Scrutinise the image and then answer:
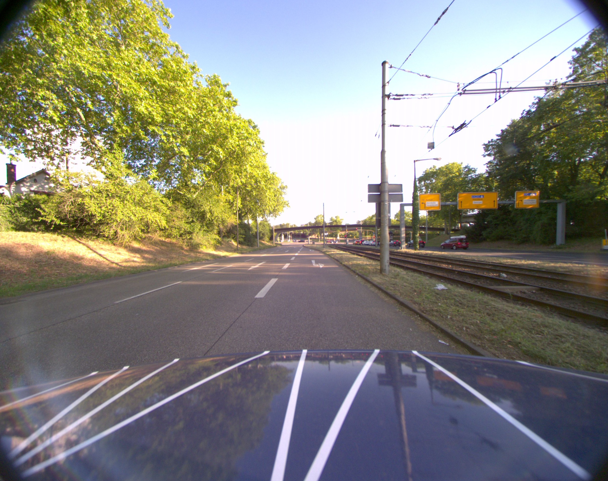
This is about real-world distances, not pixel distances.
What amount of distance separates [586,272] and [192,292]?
1526 cm

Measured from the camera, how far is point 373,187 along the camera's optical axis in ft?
27.4

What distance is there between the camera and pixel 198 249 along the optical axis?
2445cm

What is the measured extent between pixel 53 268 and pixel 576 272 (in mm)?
23388

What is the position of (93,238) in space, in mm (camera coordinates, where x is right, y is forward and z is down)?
(-15197, 15339, -319)

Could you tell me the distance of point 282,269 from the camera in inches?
485

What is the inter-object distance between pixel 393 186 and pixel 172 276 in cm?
1172

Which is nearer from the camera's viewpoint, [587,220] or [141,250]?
[141,250]

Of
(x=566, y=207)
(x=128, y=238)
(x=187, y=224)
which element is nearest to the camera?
(x=128, y=238)

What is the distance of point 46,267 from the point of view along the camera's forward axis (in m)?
10.3

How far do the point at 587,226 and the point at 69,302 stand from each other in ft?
147

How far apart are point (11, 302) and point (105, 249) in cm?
967

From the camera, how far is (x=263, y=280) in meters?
9.13

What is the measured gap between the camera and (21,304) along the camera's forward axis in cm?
661

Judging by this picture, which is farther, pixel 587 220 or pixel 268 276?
pixel 587 220

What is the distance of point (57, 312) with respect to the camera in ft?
18.4

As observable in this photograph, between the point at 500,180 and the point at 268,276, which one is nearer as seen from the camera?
the point at 268,276

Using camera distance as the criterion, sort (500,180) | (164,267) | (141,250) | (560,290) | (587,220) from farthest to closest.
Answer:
(500,180)
(587,220)
(141,250)
(164,267)
(560,290)

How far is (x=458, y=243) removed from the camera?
31098 millimetres

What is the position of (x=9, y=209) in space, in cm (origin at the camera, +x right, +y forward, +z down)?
(-2024, 1464, -226)

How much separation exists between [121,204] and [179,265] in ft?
17.4

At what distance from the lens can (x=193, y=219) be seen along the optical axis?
24.7m

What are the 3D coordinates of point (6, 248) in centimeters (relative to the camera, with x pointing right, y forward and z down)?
(-1458, 1041, 25)
